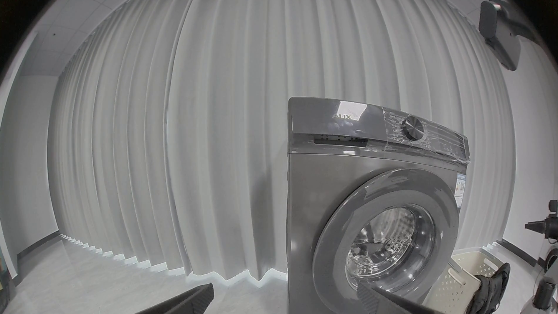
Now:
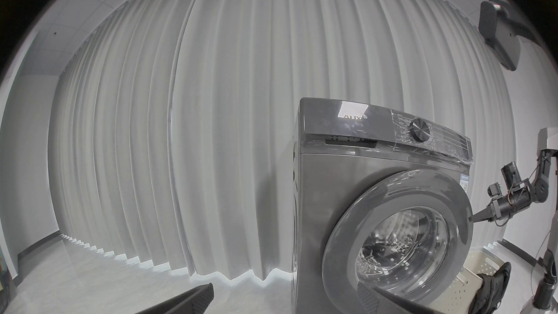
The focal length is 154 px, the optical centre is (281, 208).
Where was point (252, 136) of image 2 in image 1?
[247, 136]
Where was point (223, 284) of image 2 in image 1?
[219, 284]
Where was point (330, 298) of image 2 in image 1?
[323, 299]
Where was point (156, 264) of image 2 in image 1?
[153, 264]
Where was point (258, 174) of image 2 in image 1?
[253, 174]
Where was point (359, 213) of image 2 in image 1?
[349, 213]
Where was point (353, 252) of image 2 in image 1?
[341, 251]
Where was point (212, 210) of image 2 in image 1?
[208, 210]
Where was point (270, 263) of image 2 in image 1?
[266, 263]
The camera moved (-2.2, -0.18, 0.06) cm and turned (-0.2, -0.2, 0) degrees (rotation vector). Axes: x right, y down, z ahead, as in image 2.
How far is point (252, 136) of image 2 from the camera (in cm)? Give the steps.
Match in image 1: (247, 136)
Lens distortion: small
Corrected for the turn = (247, 136) rotated by (0.2, 0.2, 0) degrees = (248, 135)
Parallax in x = 248 − 252 = -4 px, too small to triangulate
Estimated depth ≈ 65.6 cm
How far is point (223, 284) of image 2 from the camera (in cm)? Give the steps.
Match in image 1: (219, 284)
Lens distortion: too large to triangulate
Estimated depth ≈ 87.8 cm
